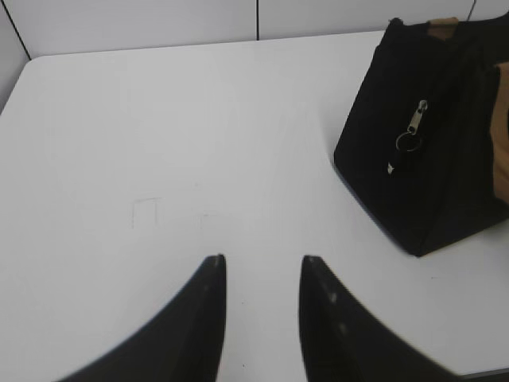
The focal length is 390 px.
Which sideways error, right or left from the camera's view, does the zipper at (415, 126) have when the gripper is the reference? right
Would nudging the camera rightward bring the zipper at (415, 126) closer to the middle of the view? yes
